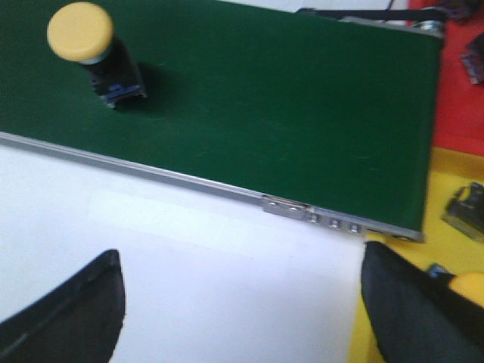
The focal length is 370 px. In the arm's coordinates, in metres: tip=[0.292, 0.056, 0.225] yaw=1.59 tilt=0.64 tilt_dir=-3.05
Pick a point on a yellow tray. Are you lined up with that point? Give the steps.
Yellow tray: at (435, 250)
Spot straight below the gripper: (262, 279)
Error right in the image: about 0.144 m
Error up in the image: about 0.020 m
Image right, in the arm's axes = (cos(yaw), sin(yaw)) = (cos(1.59), sin(1.59)) = (-0.019, 1.000)
Image up, in the arm's axes = (-sin(yaw), cos(yaw)) = (-1.000, -0.019)
Move = error right * image right + error up * image up = 0.144 * (-0.019, 1.000) + 0.020 * (-1.000, -0.019) = (-0.023, 0.144) m
New position = tip + move = (0.292, 0.056) + (-0.023, 0.144) = (0.269, 0.200) m
Distance to move = sqrt((-0.023)^2 + 0.144^2) = 0.146 m
Lined up (within 0.02 m)? 0.146 >= 0.02, so no
